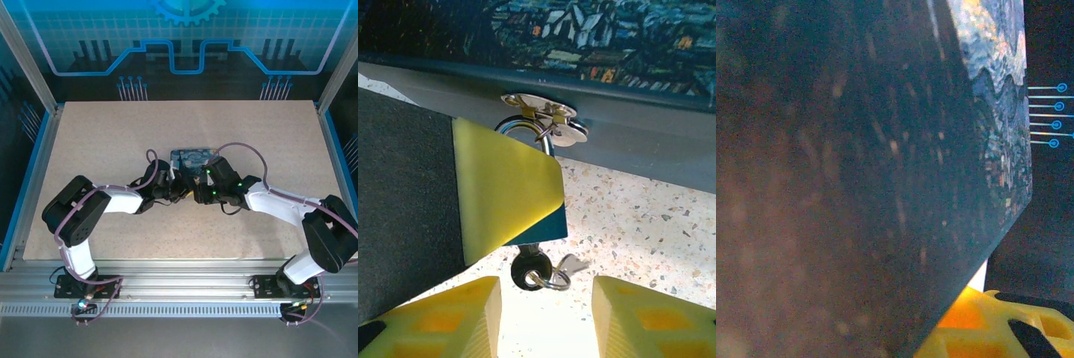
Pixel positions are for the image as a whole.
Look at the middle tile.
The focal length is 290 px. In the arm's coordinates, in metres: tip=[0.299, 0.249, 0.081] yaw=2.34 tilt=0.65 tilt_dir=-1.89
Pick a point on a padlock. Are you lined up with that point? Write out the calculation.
Padlock: pixel (514, 127)
Spot straight below the gripper: (589, 258)
Gap right in the image ≈ -0.009 m
Gap up in the image ≈ 0.054 m
Image right, in the arm's axes = (cos(yaw), sin(yaw)) = (cos(2.34), sin(2.34)) = (-0.696, 0.718)
Image up, in the arm's axes = (-sin(yaw), cos(yaw)) = (-0.718, -0.696)
Move = gap right × image right + gap up × image up = -0.009 × (-0.696, 0.718) + 0.054 × (-0.718, -0.696) = (-0.033, -0.044) m
Goal = tip + move = (0.299, 0.249) + (-0.033, -0.044) = (0.266, 0.205) m
Distance to move = √((-0.033)² + (-0.044)²) = 0.055 m
Lined up (within 0.02 m)? 0.055 ≥ 0.02, so no
